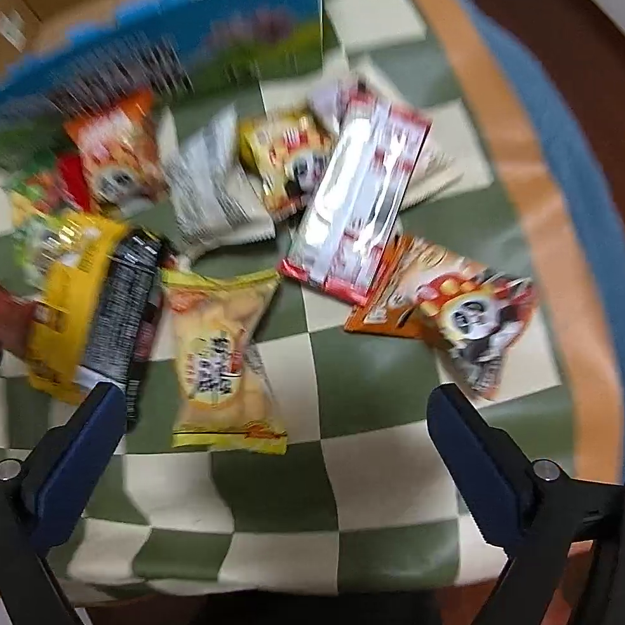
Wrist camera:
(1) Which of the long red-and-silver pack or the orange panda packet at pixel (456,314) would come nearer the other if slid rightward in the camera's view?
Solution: the long red-and-silver pack
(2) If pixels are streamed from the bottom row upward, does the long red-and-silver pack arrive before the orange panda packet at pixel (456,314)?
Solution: no
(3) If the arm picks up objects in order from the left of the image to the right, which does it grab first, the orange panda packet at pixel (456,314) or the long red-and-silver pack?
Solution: the long red-and-silver pack
